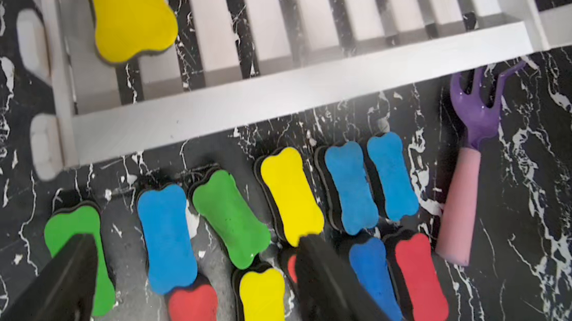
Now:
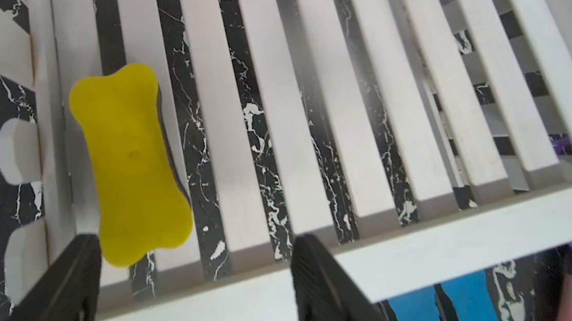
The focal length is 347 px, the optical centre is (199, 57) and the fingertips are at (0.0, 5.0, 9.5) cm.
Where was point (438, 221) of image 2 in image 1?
[371, 52]
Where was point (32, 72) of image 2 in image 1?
out of view
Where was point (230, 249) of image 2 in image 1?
[205, 70]
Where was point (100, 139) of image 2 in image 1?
out of view
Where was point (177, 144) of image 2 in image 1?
out of view
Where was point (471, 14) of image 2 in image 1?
out of view
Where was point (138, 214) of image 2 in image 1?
[129, 20]
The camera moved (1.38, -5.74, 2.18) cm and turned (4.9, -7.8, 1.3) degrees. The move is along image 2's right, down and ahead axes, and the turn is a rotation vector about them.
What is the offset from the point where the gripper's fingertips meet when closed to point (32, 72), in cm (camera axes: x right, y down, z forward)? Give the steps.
In image 1: out of view, so can't triangulate
Depth ≈ 14.5 cm
Right of the camera = (x - centre x) * depth / focal length = (32 - 199) * 14.5 / 347 = -7.0 cm
Down from the camera = (y - centre y) * depth / focal length = (72 - 57) * 14.5 / 347 = 0.6 cm
Offset = (right, down, depth) - fingertips = (-7.0, 0.6, 14.5) - (0.0, 5.0, 9.5) = (-7.0, -4.4, 5.0) cm
Between the fingers? no
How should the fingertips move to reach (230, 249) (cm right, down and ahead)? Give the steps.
In image 1: (205, 70)
Lens distortion: small
With the camera's turn undone = (205, 70) rotated by (-4.9, 7.8, -1.3) degrees = (254, 100)
Shift in y = 100 - 249 = -149 px
Pixels from centre = 100 - 57 = 43 px
Depth = (focal length * move down - pixels from centre * move ahead) / shift = (347 * (-5.74) - 43 * 2.18) / (-149) = (-1991.78 - 93.74) / (-149) = -2085.52 / (-149) = 14.0 cm
Right of the camera ≈ 1.2 cm
Down from the camera ≈ 7.3 cm
Offset = (right, down, depth) - fingertips = (1.2, 7.3, 14.0) - (0.0, 5.0, 9.5) = (1.2, 2.3, 4.5) cm
Between the fingers? no
